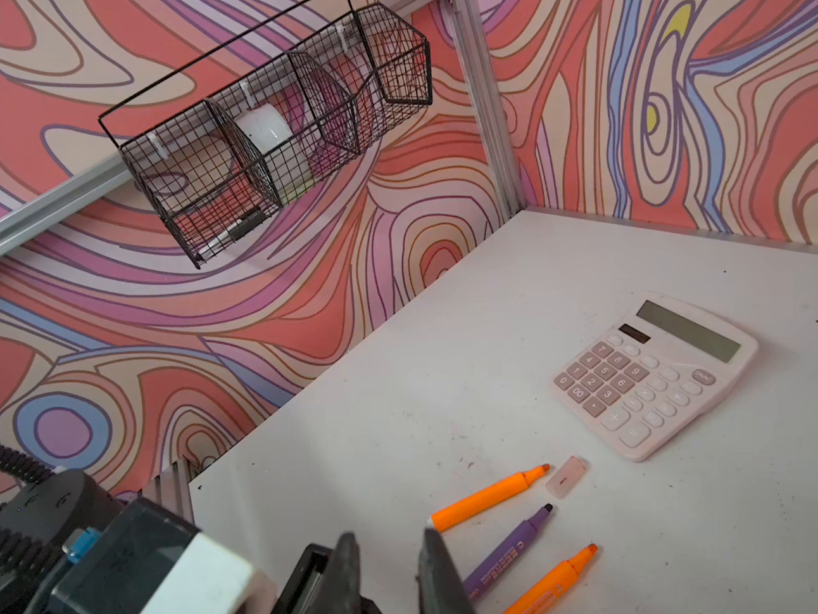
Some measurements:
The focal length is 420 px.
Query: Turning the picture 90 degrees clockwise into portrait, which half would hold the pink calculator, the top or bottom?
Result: bottom
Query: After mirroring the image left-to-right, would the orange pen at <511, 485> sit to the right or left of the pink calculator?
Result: right
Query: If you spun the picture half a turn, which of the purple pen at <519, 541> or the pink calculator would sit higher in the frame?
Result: the purple pen
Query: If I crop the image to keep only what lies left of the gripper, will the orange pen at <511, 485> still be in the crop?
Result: no
